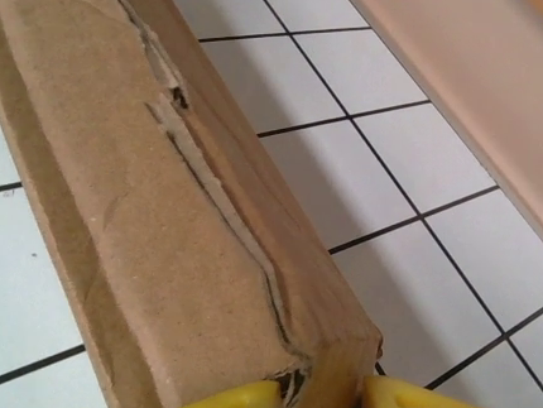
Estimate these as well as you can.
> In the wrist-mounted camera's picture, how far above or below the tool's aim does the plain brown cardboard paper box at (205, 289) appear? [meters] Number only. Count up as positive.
+0.018
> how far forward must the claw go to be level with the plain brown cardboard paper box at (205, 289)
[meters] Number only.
0.011
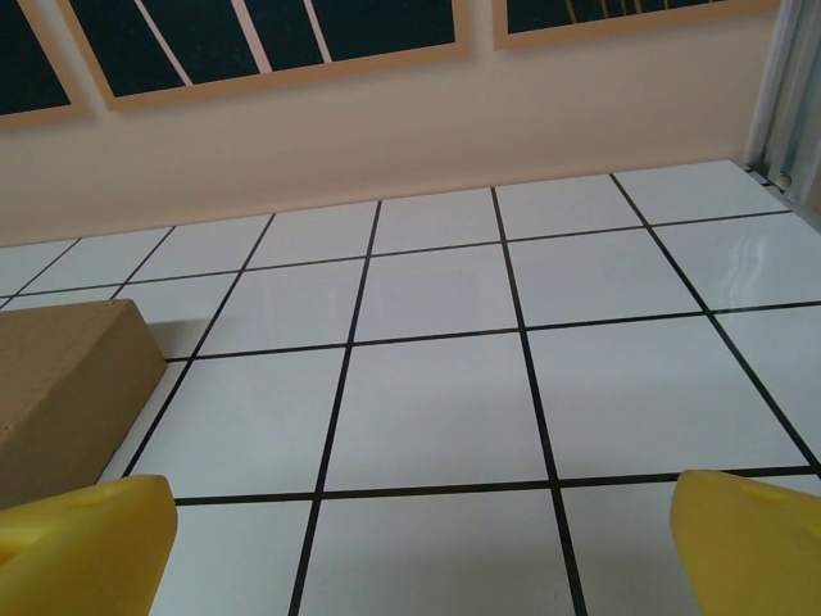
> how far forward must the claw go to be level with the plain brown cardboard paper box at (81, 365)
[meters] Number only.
0.134
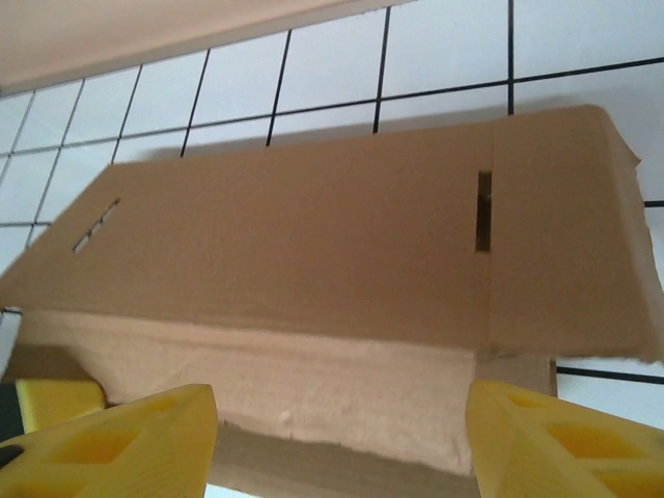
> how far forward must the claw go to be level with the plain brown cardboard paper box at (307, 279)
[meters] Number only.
0.116
